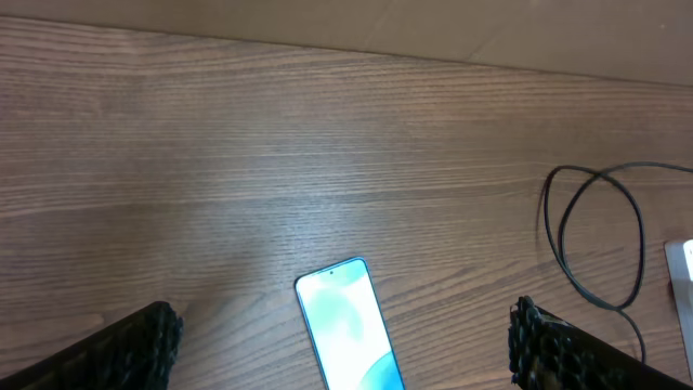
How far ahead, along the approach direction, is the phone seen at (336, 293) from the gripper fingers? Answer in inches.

About 7.8 in.

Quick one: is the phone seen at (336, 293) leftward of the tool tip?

Yes.

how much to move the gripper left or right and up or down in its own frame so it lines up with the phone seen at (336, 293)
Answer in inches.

Left 0.4 in, down 6.6 in.

